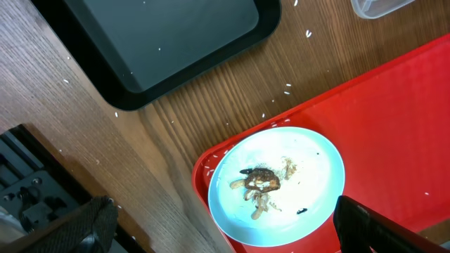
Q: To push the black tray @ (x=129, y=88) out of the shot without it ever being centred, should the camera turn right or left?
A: right
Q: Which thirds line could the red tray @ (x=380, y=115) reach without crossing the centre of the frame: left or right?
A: right
